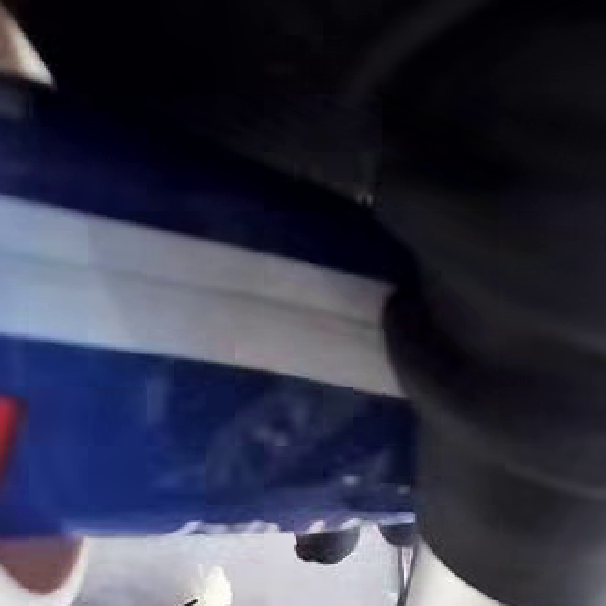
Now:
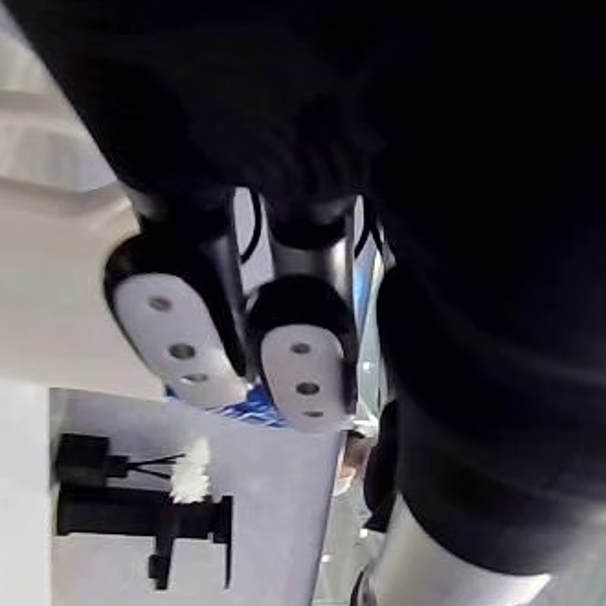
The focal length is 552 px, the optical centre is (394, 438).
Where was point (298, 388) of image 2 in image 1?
moved
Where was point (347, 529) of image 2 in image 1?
out of view
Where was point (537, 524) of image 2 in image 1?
on the gripper
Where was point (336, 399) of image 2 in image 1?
moved
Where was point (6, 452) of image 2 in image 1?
out of view
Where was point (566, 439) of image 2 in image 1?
on the gripper
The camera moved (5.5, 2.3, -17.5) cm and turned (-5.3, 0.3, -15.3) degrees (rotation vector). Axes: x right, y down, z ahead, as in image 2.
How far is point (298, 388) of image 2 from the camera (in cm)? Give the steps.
In image 1: it moved, so can't triangulate
Depth by eye ≈ 11.7 cm
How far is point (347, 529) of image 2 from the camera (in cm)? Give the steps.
In image 1: out of view, so can't triangulate
Depth by eye ≈ 73.7 cm
